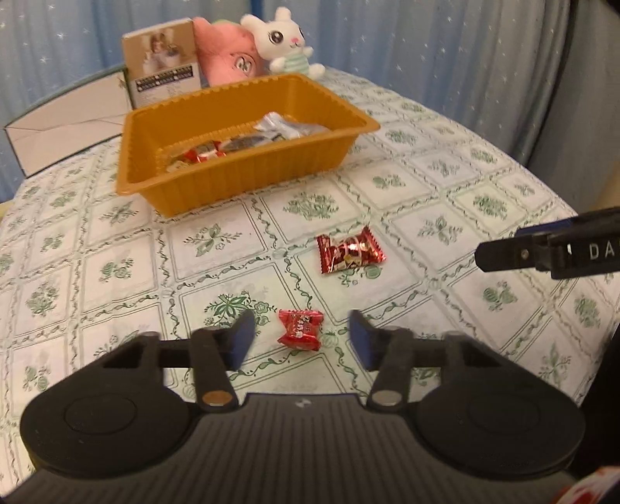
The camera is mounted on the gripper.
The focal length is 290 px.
The larger shiny red snack packet at 349,249 lies at a distance from the pink plush at 227,52 of about 47.0 centimeters.
The 3D distance between the small red candy at 299,330 and the orange tray at 186,186 comes to 16.5 centimeters.
From where the picture was taken, the brown box at 162,65 is about 40.2 centimeters away.
Between the orange tray at 186,186 and the white bunny plush at 288,40, the nearer to the camera turns out to be the orange tray.
From the viewpoint, the pink plush at 227,52 is farther than the larger shiny red snack packet at 349,249 by approximately 22.4 centimeters.
The z-distance from the camera to the small red candy at 299,330 is 18.0 centimeters.
Depth comparison of the surface at 92,283 and the surface at 422,72: the farther is the surface at 422,72.
